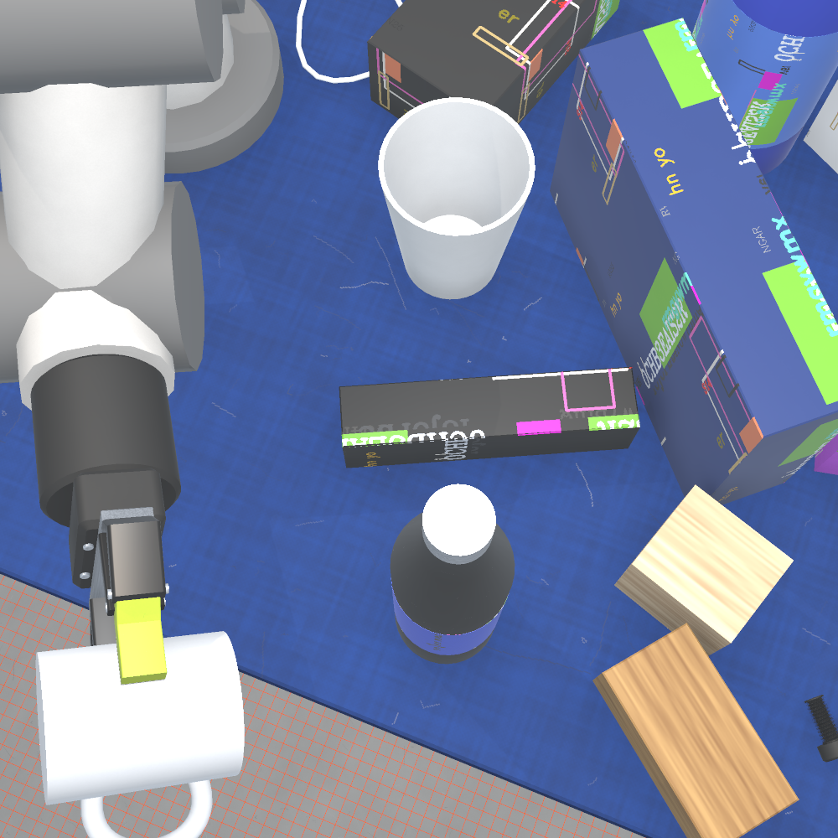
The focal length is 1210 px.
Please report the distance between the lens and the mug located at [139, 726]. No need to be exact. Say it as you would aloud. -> fifty-three centimetres
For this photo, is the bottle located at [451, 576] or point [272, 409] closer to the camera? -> the bottle located at [451, 576]
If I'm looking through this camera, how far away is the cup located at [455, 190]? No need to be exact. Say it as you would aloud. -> seventy-six centimetres
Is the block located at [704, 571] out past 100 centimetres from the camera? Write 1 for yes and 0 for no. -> 0
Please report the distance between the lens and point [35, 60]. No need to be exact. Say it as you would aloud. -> fifty-two centimetres
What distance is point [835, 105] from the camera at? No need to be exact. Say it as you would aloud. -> seventy-six centimetres
